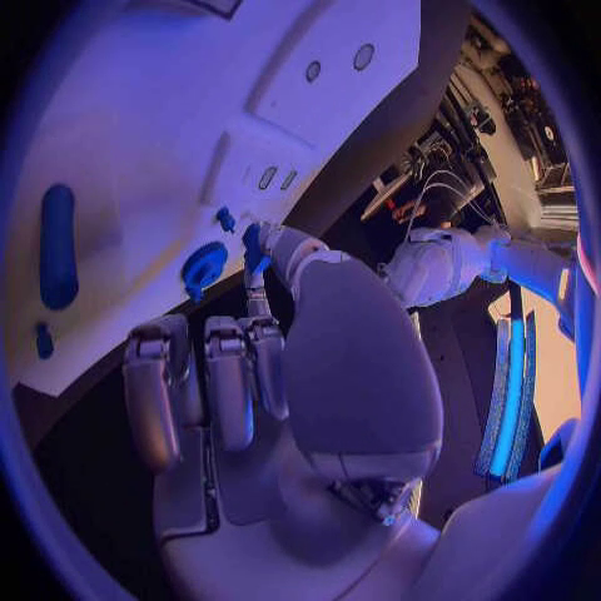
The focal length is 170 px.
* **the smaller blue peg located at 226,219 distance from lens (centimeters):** 14.7
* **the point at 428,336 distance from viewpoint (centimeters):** 198.6
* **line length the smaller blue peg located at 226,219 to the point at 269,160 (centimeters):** 6.0
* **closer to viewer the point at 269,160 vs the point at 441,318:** point at 269,160
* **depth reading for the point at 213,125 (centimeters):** 7.1
